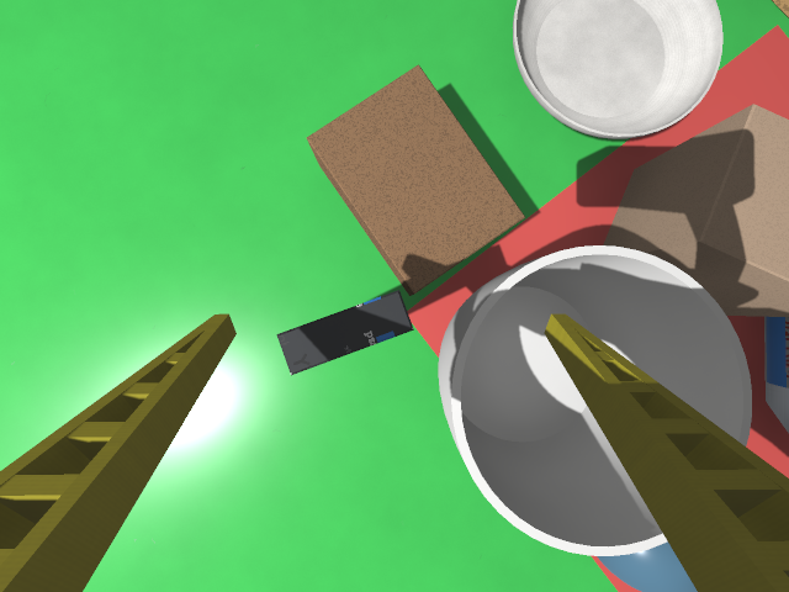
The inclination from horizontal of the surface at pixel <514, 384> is 0 degrees.
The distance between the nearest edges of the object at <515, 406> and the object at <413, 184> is 2 centimeters.
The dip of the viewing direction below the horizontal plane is 87 degrees.
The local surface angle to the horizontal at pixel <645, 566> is 36 degrees.
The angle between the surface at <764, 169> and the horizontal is 0 degrees.
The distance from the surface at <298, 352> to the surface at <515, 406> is 16 centimeters.
